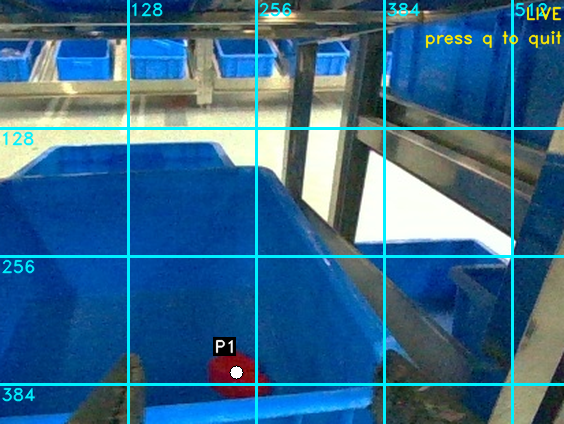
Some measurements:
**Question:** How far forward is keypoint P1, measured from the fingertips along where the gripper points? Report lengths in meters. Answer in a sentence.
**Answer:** Along the tool axis, keypoint P1 sits beyond the tool tip by 0.312 meters.

